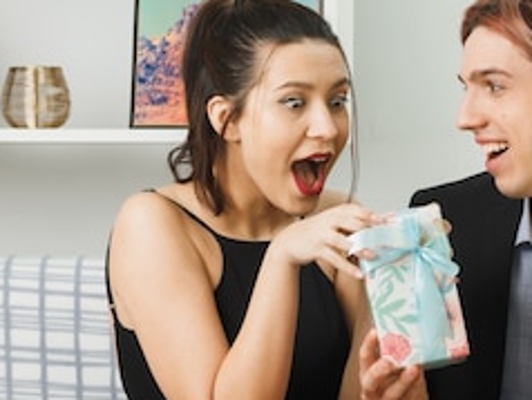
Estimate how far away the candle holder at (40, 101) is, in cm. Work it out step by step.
Opposite edges: (0, 97), (70, 97)
Actual span ≈ 11.0 cm
Span in the image = 70 - 0 = 70 px
Focal length ≈ 1970 px
Depth = focal length · actual span / span in the image = 1970 · 11.0 / 70 = 309.6 cm
